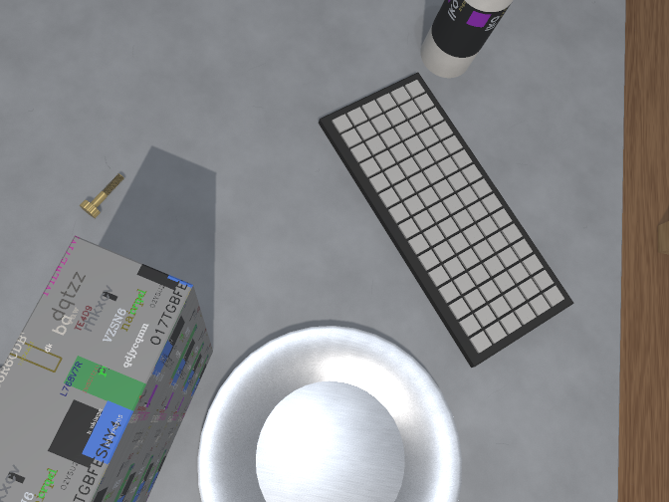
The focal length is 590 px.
Question: What distance separates the surface at (155,349) from the camera? Use cm.
Answer: 27.0

Question: Report the depth value at the surface at (399,286). Use cm.
Answer: 60.6

Question: Depth to the keyboard at (445,217), please. Use cm.
Answer: 62.0

Question: What's the range from the camera to the bolt at (101,197)? Use cm.
Answer: 56.7

